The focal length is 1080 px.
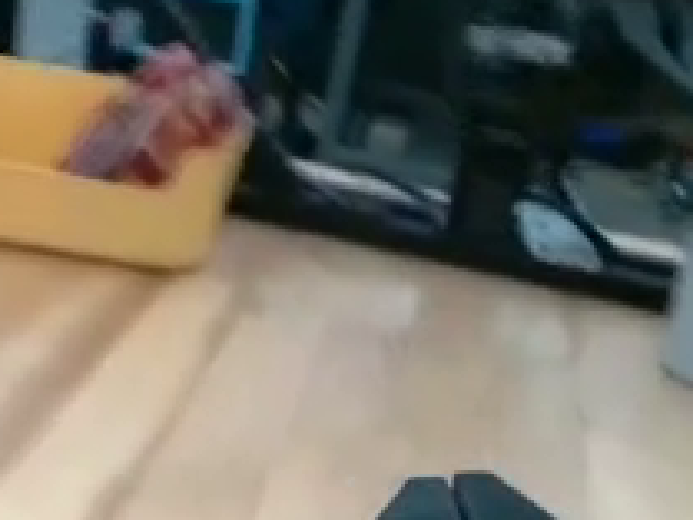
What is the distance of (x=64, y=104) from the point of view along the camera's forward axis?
2.296 ft

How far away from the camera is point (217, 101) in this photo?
0.598 m

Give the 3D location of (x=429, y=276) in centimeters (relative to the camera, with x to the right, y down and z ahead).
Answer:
(5.4, 1.2, 70.6)

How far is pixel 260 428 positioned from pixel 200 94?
0.701 ft

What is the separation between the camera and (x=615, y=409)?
56.4cm

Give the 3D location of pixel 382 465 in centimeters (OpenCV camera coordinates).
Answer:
(1.6, 8.9, 45.9)

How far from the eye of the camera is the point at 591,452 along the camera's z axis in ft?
1.681

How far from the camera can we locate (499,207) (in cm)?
72.9

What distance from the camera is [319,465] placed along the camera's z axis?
0.449 metres

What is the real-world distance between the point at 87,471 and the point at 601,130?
0.277 meters

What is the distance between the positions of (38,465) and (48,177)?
0.730ft

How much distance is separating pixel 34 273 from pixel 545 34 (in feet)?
0.969

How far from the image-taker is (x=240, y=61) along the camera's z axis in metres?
2.669

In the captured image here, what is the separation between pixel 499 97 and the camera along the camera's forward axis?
1.716 feet

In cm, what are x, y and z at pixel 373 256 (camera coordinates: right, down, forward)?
(1.7, -0.1, 72.0)

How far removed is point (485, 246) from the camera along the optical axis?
2.403ft
